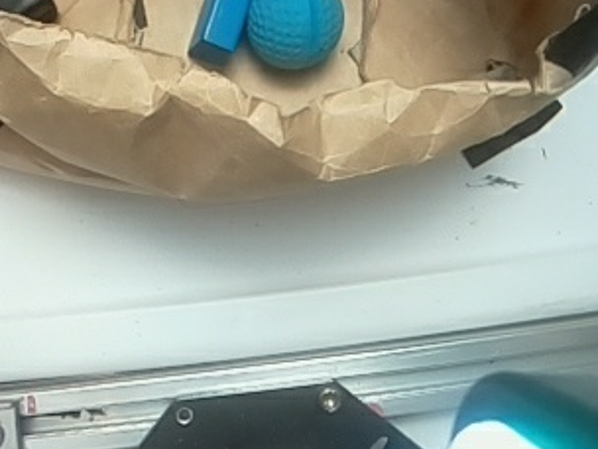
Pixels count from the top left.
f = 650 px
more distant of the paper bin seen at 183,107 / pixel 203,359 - pixel 203,359
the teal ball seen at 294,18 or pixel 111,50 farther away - the teal ball seen at 294,18
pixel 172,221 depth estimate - 27.6 centimetres
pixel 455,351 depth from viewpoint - 29.3 centimetres
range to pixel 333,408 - 26.6 centimetres
